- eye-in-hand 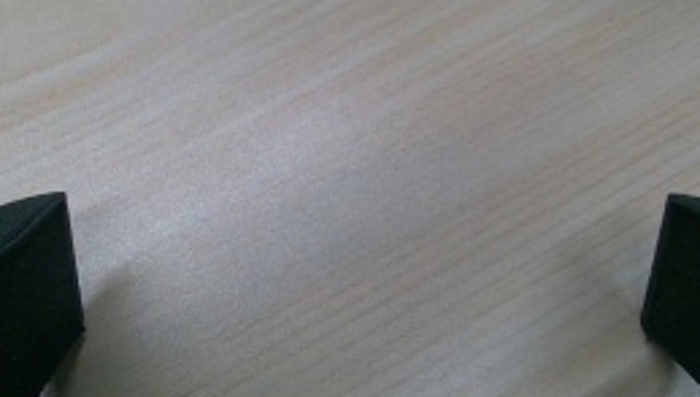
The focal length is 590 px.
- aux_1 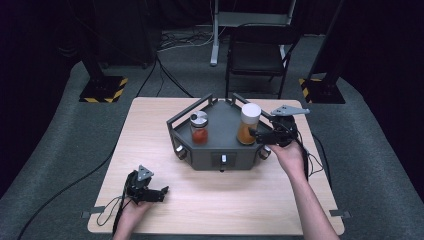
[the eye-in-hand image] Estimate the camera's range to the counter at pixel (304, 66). 14.2cm
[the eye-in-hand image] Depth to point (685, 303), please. 8.8cm
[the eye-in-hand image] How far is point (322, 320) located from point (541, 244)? 4.8cm
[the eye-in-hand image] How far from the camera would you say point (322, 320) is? 11.5cm
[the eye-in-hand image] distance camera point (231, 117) 13.4cm
